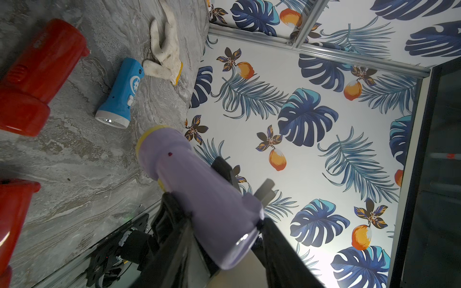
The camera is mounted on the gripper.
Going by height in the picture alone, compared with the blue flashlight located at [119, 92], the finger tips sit lower.
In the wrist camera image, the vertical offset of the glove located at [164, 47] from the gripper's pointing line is 91mm up.
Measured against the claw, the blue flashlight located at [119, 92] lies left.
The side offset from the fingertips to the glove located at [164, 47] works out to 146mm to the left.
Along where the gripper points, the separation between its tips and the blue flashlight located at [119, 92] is 210mm.
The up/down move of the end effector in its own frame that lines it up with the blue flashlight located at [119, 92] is 28mm up.
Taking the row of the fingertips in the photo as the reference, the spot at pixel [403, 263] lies below it.
